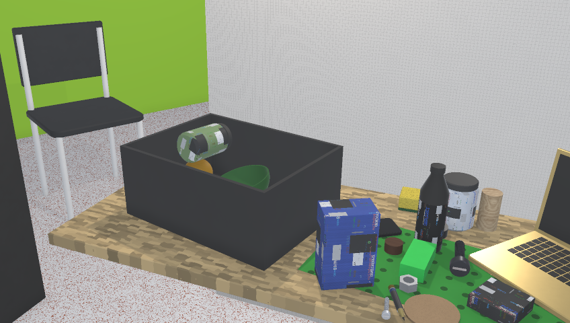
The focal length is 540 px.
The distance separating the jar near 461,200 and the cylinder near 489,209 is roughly 0.07 m.
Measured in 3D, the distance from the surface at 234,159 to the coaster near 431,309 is 0.66 m.
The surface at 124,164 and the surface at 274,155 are 0.36 m apart.
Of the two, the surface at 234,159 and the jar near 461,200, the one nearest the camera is the jar near 461,200.
